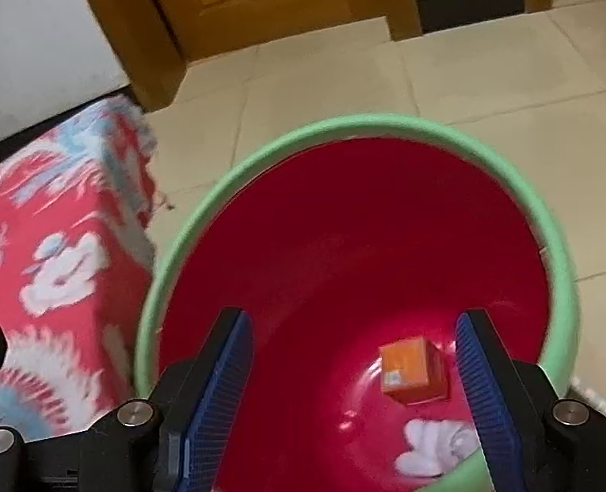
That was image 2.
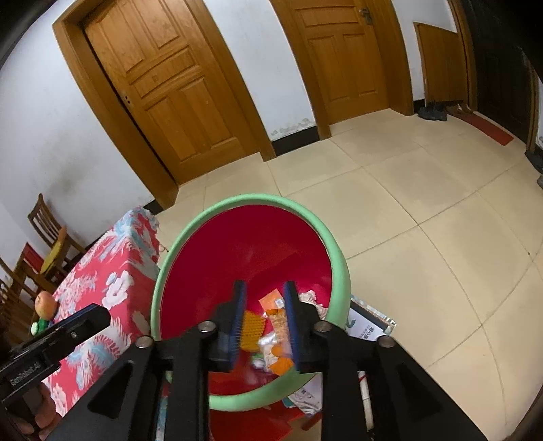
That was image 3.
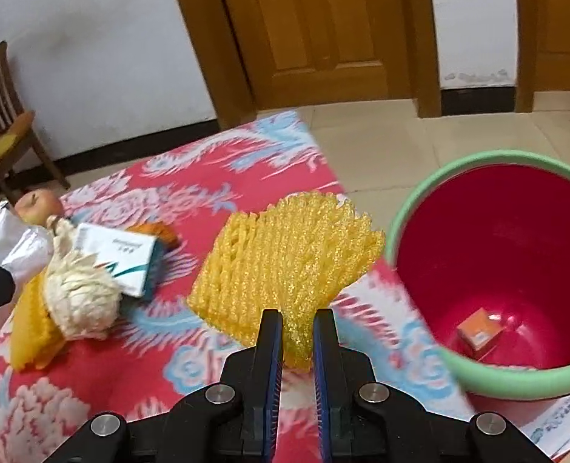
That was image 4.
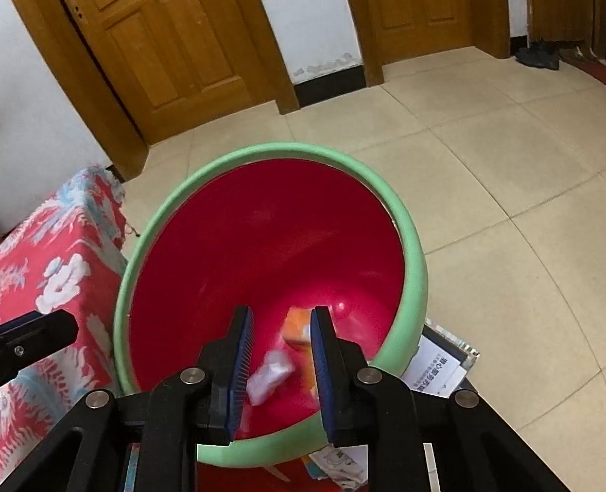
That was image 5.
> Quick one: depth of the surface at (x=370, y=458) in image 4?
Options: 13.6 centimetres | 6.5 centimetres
6.5 centimetres
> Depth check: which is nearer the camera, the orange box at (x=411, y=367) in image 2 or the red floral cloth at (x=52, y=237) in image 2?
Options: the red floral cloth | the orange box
the red floral cloth
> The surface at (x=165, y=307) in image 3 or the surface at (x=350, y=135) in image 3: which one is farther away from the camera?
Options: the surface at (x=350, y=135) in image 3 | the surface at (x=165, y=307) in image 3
the surface at (x=350, y=135) in image 3
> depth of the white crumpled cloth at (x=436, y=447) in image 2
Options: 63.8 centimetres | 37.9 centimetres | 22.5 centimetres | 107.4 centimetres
37.9 centimetres
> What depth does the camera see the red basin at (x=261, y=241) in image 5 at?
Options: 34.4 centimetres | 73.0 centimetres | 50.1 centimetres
34.4 centimetres
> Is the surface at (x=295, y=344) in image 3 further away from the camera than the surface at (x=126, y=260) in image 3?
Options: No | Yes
No
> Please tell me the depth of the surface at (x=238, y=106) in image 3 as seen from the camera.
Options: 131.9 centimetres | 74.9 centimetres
131.9 centimetres
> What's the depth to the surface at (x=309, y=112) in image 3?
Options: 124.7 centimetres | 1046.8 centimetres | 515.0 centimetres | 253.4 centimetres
124.7 centimetres
